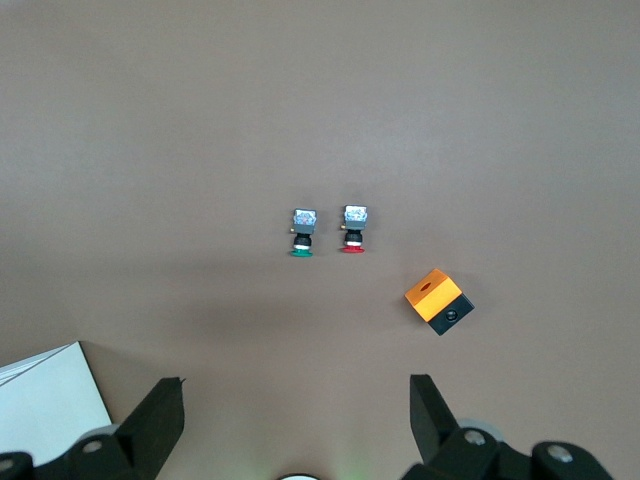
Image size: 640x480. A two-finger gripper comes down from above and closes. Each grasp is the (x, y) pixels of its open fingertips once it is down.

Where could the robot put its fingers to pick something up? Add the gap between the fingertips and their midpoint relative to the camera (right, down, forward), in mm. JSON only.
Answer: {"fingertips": [[338, 228], [368, 228]], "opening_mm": 52, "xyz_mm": [53, -22, 654]}

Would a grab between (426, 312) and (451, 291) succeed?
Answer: No

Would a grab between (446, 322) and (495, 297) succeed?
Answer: No

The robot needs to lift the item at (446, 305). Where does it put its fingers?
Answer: [[417, 319], [460, 283]]

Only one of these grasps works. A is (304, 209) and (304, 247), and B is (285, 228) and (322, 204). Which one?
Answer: B

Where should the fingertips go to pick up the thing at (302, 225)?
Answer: [[288, 231], [319, 233]]

